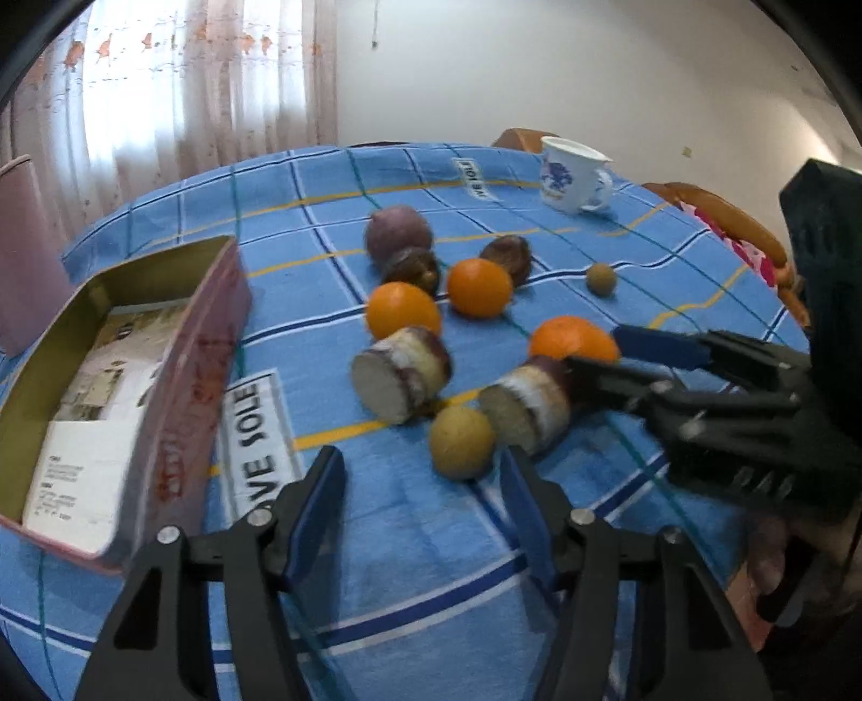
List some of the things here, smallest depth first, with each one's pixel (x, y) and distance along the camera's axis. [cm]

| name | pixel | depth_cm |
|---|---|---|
| small brown round fruit | [461, 439] | 11.1 |
| orange fruit | [393, 306] | 15.5 |
| small brown round fruit | [417, 266] | 17.4 |
| orange fruit | [477, 287] | 18.0 |
| small brown round fruit | [389, 231] | 19.9 |
| small brown round fruit | [512, 253] | 21.0 |
| small brown round fruit | [601, 278] | 22.1 |
| white mug | [574, 180] | 35.6 |
| brown leather sofa | [526, 139] | 114.8 |

